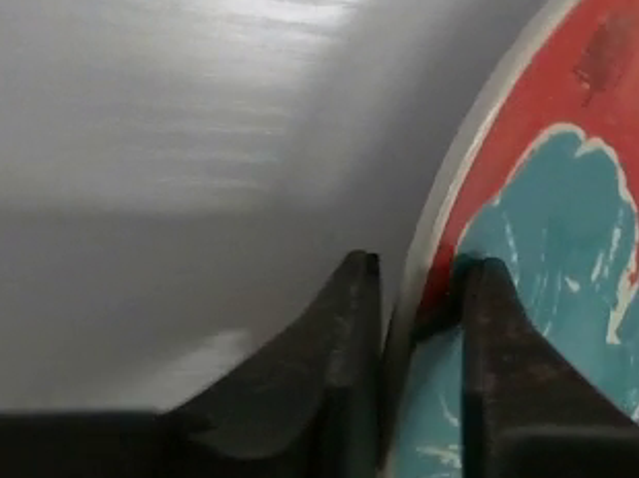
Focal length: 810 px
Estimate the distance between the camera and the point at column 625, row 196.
Maybe 166 mm.

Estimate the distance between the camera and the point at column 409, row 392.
Maybe 140 mm.

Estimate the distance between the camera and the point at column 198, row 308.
Maybe 144 mm.

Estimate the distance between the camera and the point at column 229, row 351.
Maybe 150 mm.

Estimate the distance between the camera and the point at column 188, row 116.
Maybe 132 mm.

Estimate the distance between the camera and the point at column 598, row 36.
Maybe 145 mm.

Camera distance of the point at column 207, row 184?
Looks like 137 mm.

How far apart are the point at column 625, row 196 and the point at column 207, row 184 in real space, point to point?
Around 88 mm.

